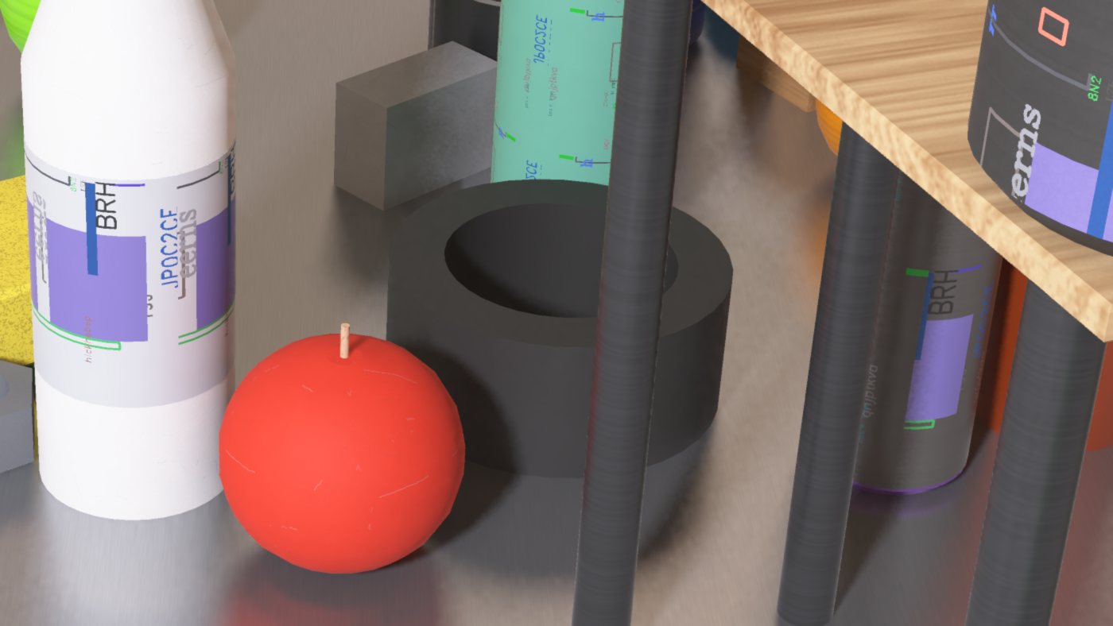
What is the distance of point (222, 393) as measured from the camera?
75.7 cm

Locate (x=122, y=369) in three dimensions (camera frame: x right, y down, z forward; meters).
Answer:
(-0.126, 0.016, 0.731)

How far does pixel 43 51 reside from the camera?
694 millimetres

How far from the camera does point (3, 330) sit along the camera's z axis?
0.803 metres

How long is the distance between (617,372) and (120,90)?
15.8 centimetres

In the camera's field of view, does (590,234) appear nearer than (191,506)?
No

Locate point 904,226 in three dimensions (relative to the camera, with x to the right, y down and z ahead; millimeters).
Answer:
(103, -25, 745)

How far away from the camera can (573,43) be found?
2.827ft

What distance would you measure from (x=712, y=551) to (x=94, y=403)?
0.190 metres

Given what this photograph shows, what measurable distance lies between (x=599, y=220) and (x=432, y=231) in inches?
2.35

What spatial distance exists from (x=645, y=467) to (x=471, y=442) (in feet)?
0.412

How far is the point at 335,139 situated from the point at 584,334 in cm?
20.5

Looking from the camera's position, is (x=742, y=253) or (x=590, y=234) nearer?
(x=590, y=234)

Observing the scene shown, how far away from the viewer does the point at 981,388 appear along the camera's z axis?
0.830 m

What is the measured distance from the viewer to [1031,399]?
477 mm

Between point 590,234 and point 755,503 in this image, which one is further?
point 590,234

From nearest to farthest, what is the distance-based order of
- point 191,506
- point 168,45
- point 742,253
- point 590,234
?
point 168,45 → point 191,506 → point 590,234 → point 742,253

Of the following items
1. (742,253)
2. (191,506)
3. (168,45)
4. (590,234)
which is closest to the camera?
(168,45)

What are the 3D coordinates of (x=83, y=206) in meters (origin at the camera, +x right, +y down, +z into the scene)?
(-0.132, -0.030, 0.705)

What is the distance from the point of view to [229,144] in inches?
28.35

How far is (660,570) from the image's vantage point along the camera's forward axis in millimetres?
753

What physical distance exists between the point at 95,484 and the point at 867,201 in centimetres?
25.0

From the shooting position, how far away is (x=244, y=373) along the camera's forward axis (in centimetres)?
83.3
